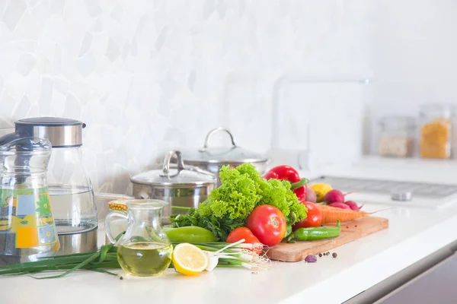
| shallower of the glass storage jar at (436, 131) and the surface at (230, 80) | The surface at (230, 80). |
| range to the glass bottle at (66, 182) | 1.95 m. |
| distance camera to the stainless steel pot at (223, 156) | 2.37 m. |
